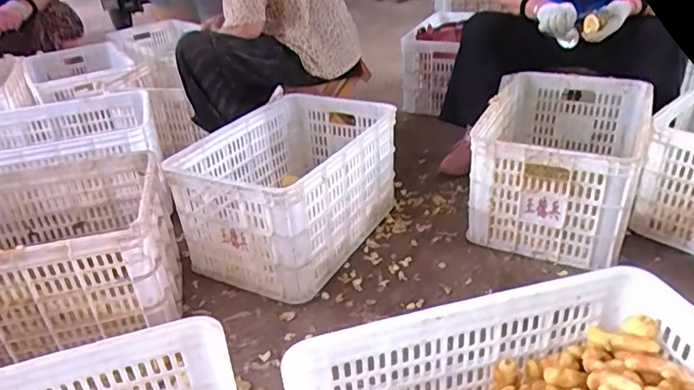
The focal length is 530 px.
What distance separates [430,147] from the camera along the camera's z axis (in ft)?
5.696

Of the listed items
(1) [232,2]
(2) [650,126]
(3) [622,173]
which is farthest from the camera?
(1) [232,2]

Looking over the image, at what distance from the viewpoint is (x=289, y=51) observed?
1.507 m

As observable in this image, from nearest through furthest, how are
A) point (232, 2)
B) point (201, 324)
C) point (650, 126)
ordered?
point (201, 324)
point (650, 126)
point (232, 2)

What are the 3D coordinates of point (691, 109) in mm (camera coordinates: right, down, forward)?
(876, -217, 1340)

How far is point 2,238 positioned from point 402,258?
0.899 m

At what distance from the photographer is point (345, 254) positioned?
4.159 ft

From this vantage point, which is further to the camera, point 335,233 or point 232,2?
point 232,2

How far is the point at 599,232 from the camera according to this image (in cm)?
112.8

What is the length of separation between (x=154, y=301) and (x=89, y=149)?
0.498 metres

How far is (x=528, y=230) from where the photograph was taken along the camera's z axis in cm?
121.7

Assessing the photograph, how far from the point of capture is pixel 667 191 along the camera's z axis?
1.191 m

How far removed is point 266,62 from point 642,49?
0.997 meters

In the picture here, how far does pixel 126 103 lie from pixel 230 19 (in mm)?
394

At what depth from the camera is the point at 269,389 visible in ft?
3.110

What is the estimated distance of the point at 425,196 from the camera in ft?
4.982

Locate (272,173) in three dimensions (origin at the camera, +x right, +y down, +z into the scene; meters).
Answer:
(-0.216, -0.063, 1.521)

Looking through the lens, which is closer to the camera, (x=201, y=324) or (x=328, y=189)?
(x=201, y=324)

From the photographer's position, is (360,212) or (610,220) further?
(360,212)

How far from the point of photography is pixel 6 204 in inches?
45.74

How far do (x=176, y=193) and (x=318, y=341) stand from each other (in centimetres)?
61.5

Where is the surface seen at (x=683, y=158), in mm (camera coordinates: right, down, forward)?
(730, -80, 1142)

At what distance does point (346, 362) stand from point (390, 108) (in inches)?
32.45
